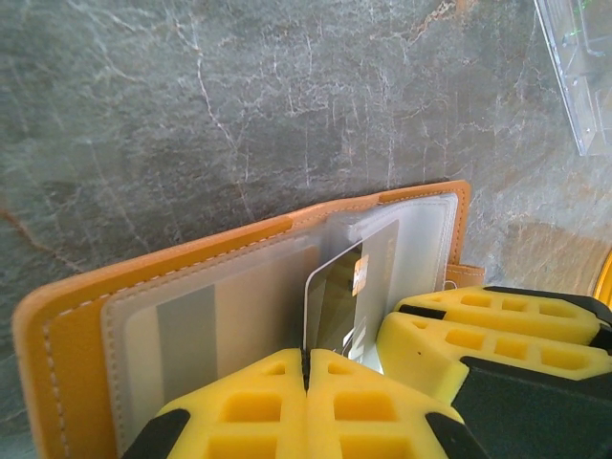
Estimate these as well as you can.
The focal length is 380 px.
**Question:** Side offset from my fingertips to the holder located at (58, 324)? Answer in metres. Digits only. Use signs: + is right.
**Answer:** -0.040

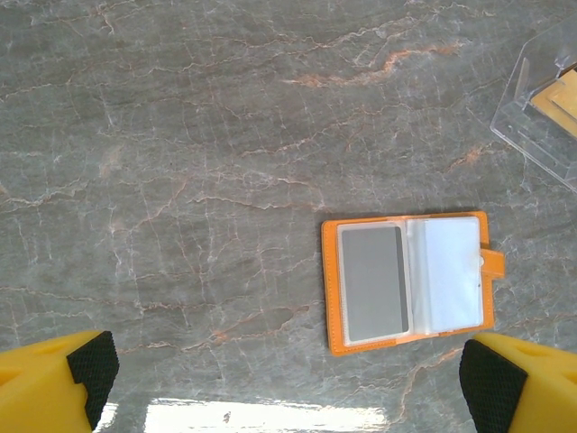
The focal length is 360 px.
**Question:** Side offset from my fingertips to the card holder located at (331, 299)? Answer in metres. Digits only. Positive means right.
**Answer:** +0.033

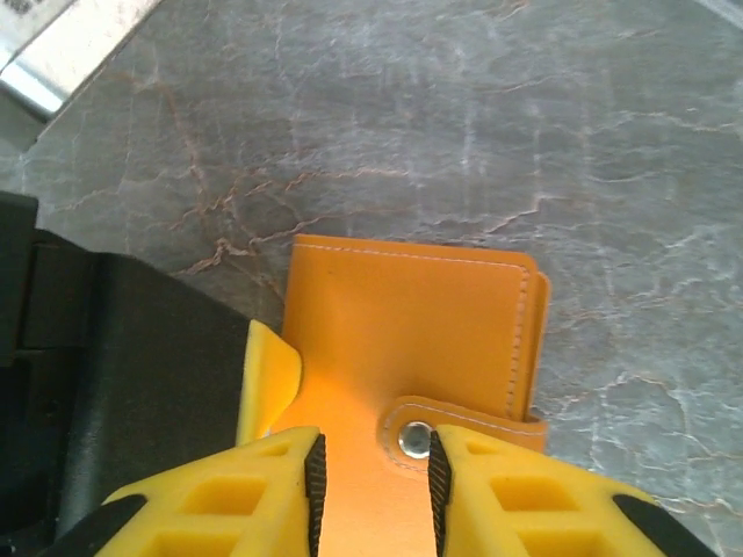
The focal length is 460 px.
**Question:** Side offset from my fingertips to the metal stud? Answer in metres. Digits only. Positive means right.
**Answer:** +0.010

